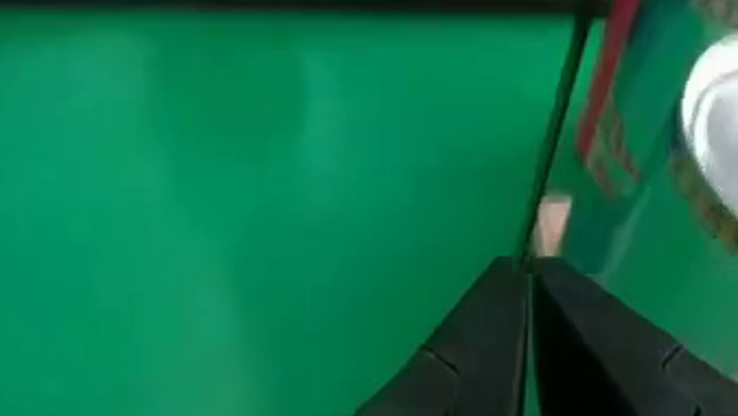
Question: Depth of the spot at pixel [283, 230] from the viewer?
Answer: 31 centimetres

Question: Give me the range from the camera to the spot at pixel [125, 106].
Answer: 35 centimetres

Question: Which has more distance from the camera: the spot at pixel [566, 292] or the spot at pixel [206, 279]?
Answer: the spot at pixel [206, 279]

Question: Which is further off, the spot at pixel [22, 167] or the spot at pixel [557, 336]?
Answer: the spot at pixel [22, 167]

